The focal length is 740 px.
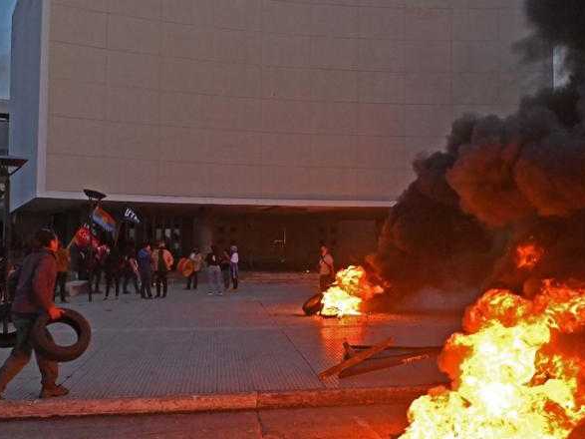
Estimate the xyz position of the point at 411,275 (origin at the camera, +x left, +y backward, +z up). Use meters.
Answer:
(-1.97, -12.16, -0.94)

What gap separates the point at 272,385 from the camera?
23.6ft

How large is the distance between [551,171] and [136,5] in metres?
27.3

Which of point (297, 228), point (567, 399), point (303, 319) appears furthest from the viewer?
point (297, 228)

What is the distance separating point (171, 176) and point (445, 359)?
2645cm

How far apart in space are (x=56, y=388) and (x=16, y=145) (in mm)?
30113

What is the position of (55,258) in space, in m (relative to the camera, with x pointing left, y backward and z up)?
(2.13, -6.88, -0.35)

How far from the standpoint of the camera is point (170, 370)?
8120 mm

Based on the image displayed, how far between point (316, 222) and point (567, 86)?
101 ft

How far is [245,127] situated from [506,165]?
25858 mm

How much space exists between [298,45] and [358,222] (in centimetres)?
1074

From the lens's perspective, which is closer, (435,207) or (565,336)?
(565,336)

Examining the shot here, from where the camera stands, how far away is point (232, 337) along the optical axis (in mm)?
10687

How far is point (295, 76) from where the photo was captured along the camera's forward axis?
3130 centimetres

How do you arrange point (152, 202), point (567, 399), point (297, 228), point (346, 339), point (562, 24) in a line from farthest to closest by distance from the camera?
1. point (297, 228)
2. point (152, 202)
3. point (346, 339)
4. point (562, 24)
5. point (567, 399)

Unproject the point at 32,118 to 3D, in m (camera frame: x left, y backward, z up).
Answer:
(10.15, -30.03, 3.97)

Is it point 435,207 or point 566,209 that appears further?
point 435,207

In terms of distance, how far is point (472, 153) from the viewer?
597cm

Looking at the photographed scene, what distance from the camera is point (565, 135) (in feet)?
17.6

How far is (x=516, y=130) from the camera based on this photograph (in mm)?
5820

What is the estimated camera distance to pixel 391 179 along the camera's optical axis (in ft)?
105

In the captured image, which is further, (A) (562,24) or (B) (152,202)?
(B) (152,202)

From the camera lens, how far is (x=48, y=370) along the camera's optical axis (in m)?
6.75
